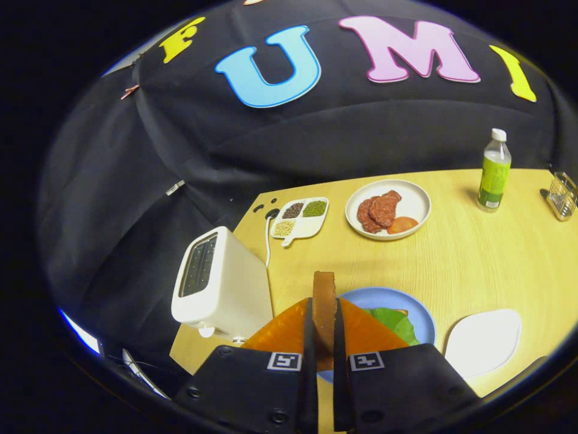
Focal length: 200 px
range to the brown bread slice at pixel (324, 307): 116 mm.
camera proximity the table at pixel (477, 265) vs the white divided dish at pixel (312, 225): The table.
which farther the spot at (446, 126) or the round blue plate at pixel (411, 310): The spot at (446, 126).
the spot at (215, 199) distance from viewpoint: 1007 mm.
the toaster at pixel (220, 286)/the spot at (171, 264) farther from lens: The spot at (171, 264).
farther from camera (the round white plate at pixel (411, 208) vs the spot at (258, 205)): The spot at (258, 205).
